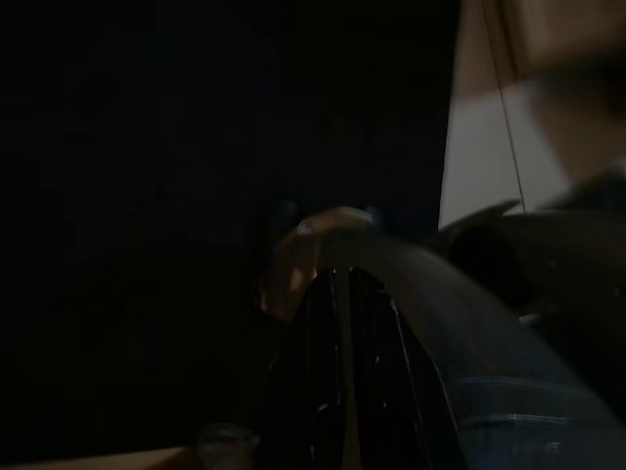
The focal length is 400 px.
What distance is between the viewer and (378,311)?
85 millimetres

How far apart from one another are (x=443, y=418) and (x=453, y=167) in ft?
2.25

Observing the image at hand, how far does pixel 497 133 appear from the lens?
2.389ft

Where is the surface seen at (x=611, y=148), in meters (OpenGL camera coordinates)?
(0.625, 0.180, -0.842)

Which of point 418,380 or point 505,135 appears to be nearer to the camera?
point 418,380

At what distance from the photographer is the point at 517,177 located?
757mm

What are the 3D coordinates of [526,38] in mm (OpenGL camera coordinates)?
(371, 343, -701)

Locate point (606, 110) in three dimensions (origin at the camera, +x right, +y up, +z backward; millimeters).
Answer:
(611, 259, -837)

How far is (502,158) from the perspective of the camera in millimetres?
738

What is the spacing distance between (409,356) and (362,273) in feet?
0.10

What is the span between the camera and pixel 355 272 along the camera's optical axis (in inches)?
4.01

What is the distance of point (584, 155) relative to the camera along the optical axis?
81.9 centimetres

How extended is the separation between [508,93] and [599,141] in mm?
268

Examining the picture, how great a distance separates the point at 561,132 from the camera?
792 millimetres

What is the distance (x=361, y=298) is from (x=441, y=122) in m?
0.66

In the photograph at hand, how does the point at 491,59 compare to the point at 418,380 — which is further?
the point at 491,59

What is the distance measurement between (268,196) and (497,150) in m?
0.44

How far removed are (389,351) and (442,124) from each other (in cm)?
67.3

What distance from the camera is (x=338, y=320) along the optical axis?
8.5 cm

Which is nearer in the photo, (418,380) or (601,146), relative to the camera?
(418,380)

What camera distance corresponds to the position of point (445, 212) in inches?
27.32
